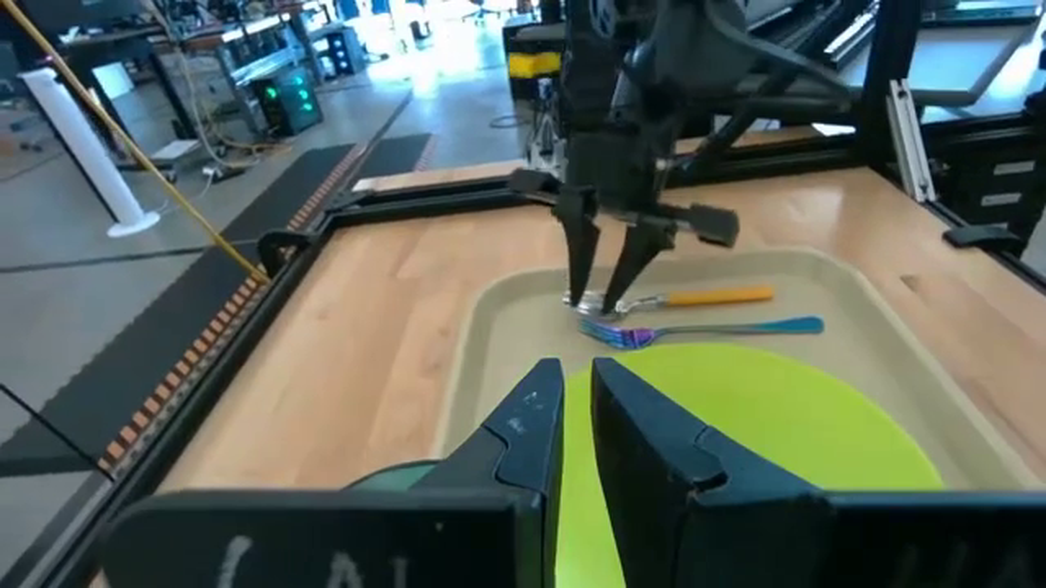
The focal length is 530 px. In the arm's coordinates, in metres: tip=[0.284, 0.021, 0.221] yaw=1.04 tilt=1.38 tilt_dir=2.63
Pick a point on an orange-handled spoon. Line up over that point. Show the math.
Orange-handled spoon: pixel (718, 294)
Spot straight below the gripper: below the image
Error right in the image ≈ 0.141 m
Error up in the image ≈ 0.346 m
Image right, in the arm's axes = (cos(yaw), sin(yaw)) = (cos(1.04), sin(1.04)) = (0.506, 0.862)
Image up, in the arm's axes = (-sin(yaw), cos(yaw)) = (-0.862, 0.506)
Move = error right × image right + error up × image up = 0.141 × (0.506, 0.862) + 0.346 × (-0.862, 0.506) = (-0.227, 0.297) m
Target = tip + move = (0.284, 0.021) + (-0.227, 0.297) = (0.057, 0.318) m
Distance to move = √((-0.227)² + 0.297²) = 0.374 m
Lined up before moving (within 0.02 m)? 0.374 ≥ 0.02, so no
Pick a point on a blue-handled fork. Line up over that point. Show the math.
Blue-handled fork: pixel (718, 332)
Spot straight below the gripper: below the image
Error right in the image ≈ 0.127 m
Error up in the image ≈ 0.301 m
Image right, in the arm's axes = (cos(yaw), sin(yaw)) = (cos(1.04), sin(1.04)) = (0.506, 0.862)
Image up, in the arm's axes = (-sin(yaw), cos(yaw)) = (-0.862, 0.506)
Move = error right × image right + error up × image up = 0.127 × (0.506, 0.862) + 0.301 × (-0.862, 0.506) = (-0.195, 0.262) m
Target = tip + move = (0.284, 0.021) + (-0.195, 0.262) = (0.089, 0.283) m
Distance to move = √((-0.195)² + 0.262²) = 0.327 m
Lined up before moving (within 0.02 m)? 0.327 ≥ 0.02, so no
